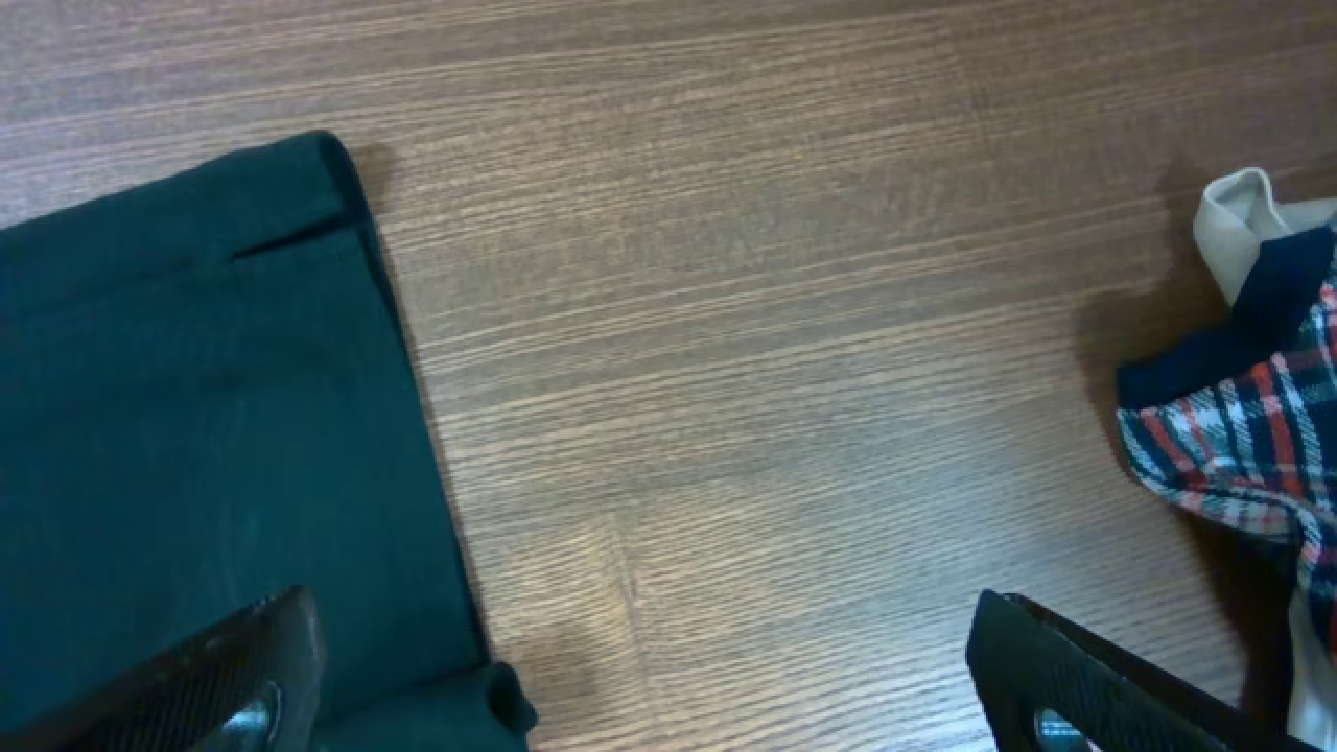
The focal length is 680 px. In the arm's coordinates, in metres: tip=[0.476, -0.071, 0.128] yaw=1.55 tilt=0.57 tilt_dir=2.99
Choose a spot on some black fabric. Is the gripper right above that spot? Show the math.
Black fabric: pixel (1214, 354)
Where the gripper would land: (628, 531)
Offset right in the image ~ 0.194 m
Offset up in the image ~ 0.061 m
Image right, in the arm's axes = (cos(yaw), sin(yaw)) = (cos(1.55), sin(1.55)) = (0.021, 1.000)
Image up, in the arm's axes = (-sin(yaw), cos(yaw)) = (-1.000, 0.021)
Move = offset right * image right + offset up * image up = 0.194 * (0.021, 1.000) + 0.061 * (-1.000, 0.021) = (-0.057, 0.195) m
Target = tip + move = (0.476, -0.071) + (-0.057, 0.195) = (0.419, 0.124) m
Length of the move = sqrt((-0.057)**2 + 0.195**2) = 0.203 m
Lined up (within 0.02 m)? 0.203 >= 0.02, so no
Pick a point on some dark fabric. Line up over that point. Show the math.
Dark fabric: pixel (220, 479)
Where the gripper would land: (628, 531)
Offset right in the image ~ -0.135 m
Offset up in the image ~ 0.016 m
Image right, in the arm's axes = (cos(yaw), sin(yaw)) = (cos(1.55), sin(1.55)) = (0.021, 1.000)
Image up, in the arm's axes = (-sin(yaw), cos(yaw)) = (-1.000, 0.021)
Move = offset right * image right + offset up * image up = -0.135 * (0.021, 1.000) + 0.016 * (-1.000, 0.021) = (-0.019, -0.135) m
Target = tip + move = (0.476, -0.071) + (-0.019, -0.135) = (0.457, -0.206) m
Length of the move = sqrt((-0.019)**2 + (-0.135)**2) = 0.136 m
Lined up already (within 0.02 m)? 0.136 >= 0.02, so no
